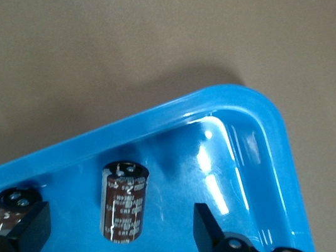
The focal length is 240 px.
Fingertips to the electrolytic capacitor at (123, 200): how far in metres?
0.025 m
